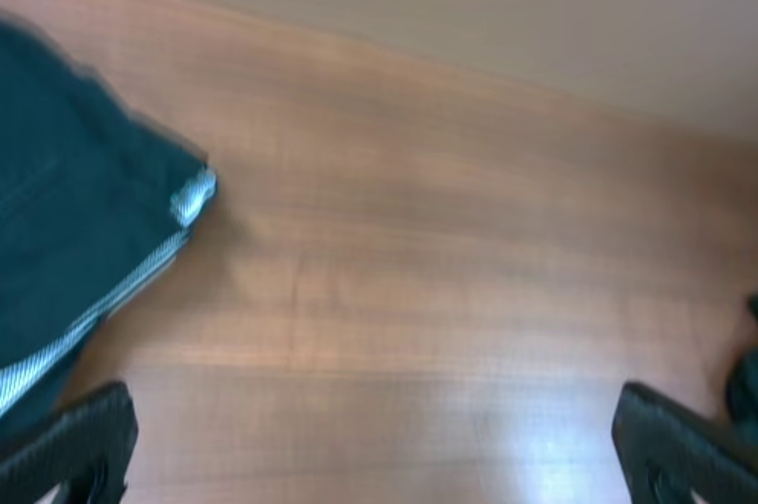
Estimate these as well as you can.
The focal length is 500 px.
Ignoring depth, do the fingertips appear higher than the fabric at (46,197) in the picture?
no

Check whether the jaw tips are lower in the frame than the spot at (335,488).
no

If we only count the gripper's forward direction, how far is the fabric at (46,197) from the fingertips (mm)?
226 mm

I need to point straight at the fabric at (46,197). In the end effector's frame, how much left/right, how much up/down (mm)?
216 mm left; 49 mm down

